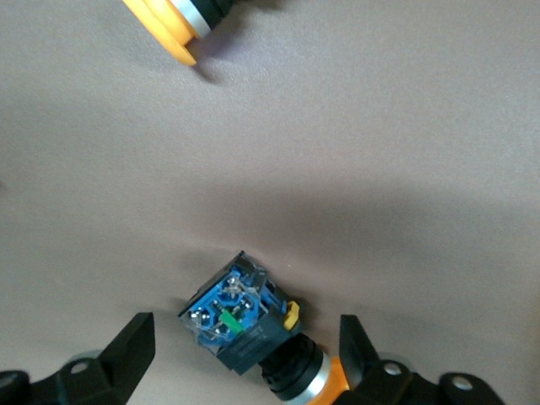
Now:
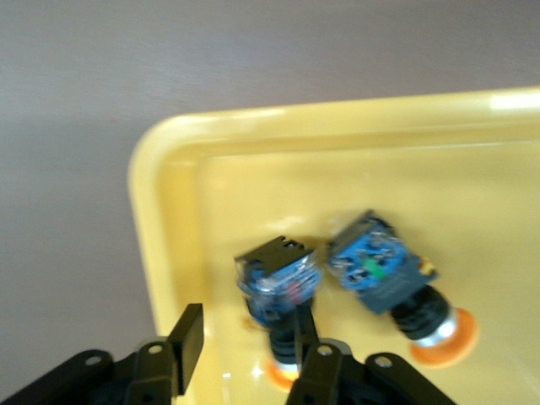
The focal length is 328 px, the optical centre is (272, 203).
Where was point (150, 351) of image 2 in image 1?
on the gripper
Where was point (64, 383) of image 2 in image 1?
on the gripper
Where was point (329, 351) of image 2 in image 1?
on the gripper
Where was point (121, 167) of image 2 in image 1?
out of view
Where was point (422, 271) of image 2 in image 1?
moved
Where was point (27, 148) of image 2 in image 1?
out of view
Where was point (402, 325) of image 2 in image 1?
moved
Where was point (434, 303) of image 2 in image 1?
moved
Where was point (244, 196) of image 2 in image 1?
out of view
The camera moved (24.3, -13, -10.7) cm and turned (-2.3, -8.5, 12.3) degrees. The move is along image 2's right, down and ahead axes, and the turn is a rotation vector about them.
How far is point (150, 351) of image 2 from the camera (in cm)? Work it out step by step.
Same point in image 1: it moves with the camera, so can't triangulate
Depth ≈ 11.4 cm
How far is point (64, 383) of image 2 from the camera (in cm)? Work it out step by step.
Same point in image 1: it moves with the camera, so can't triangulate
Depth ≈ 9.7 cm
